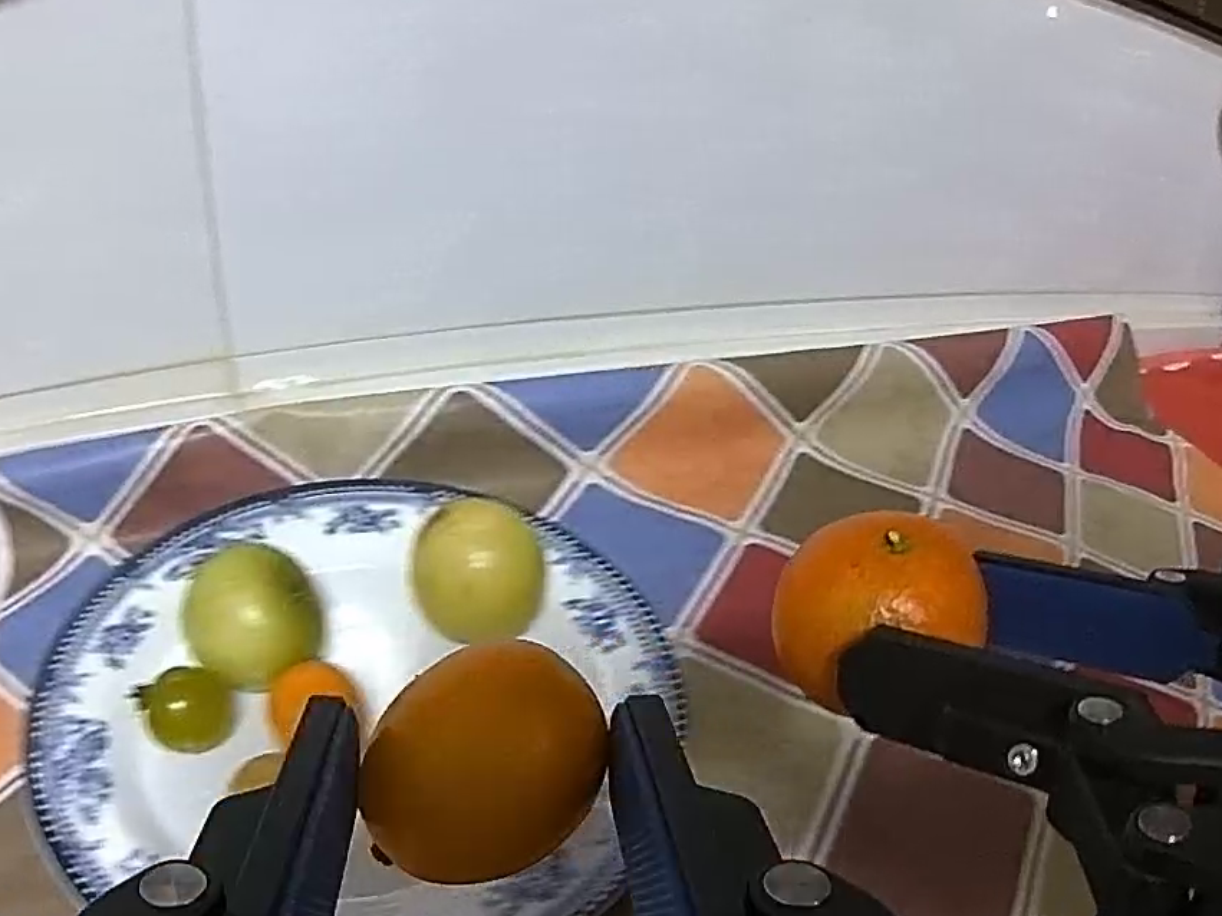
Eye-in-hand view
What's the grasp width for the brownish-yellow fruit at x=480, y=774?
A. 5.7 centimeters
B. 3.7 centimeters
B. 3.7 centimeters
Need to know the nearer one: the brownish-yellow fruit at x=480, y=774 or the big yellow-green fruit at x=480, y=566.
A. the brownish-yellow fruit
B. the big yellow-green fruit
A. the brownish-yellow fruit
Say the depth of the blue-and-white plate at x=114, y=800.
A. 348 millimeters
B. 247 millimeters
B. 247 millimeters
